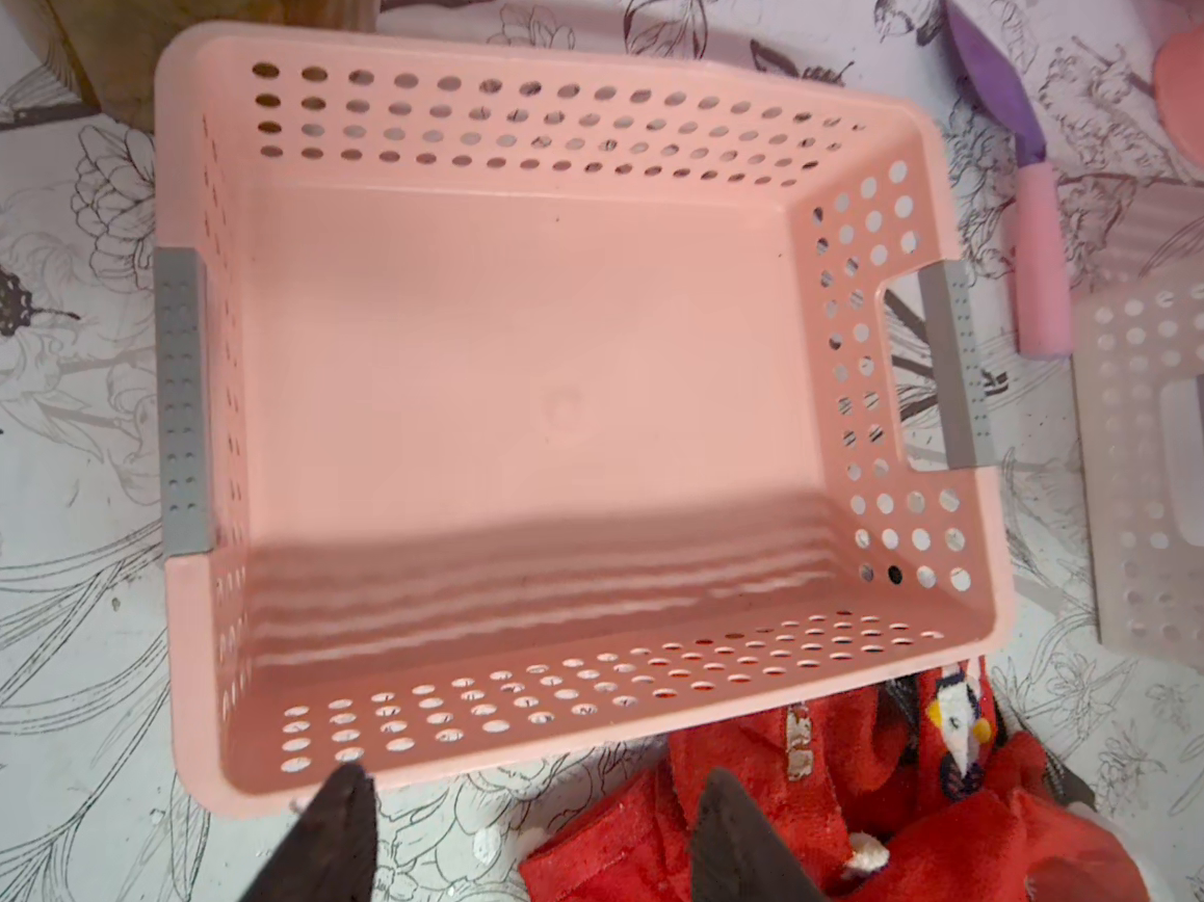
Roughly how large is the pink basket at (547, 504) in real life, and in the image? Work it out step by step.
Physical size: about 21.2 cm
Opposite edges: (561, 54), (597, 742)
Apparent size = sqrt((597 - 561)^2 + (742 - 54)^2) = 689 px
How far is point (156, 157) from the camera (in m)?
0.196
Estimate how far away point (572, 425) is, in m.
0.311
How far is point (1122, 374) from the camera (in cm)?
38.9
